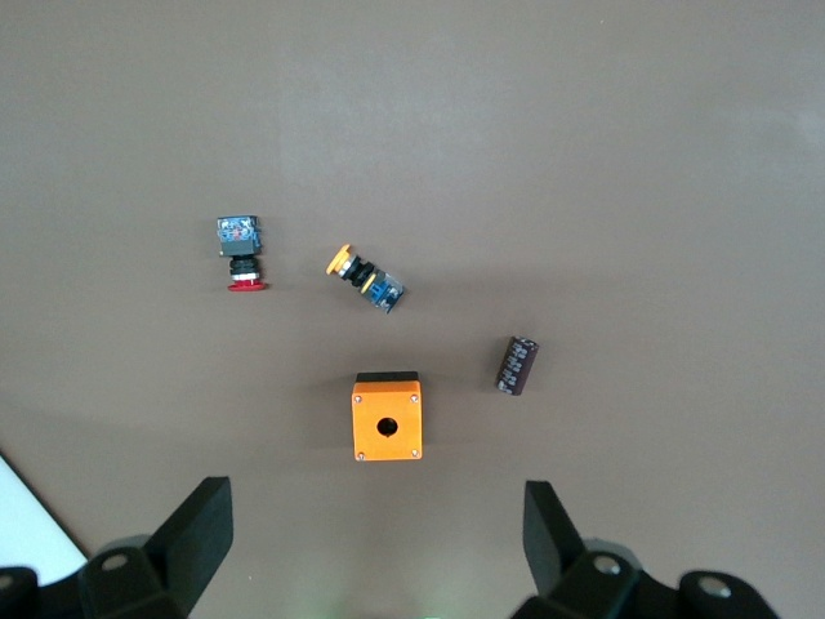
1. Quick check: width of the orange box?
A gripper closing on the orange box needs an opening of about 7.1 cm.
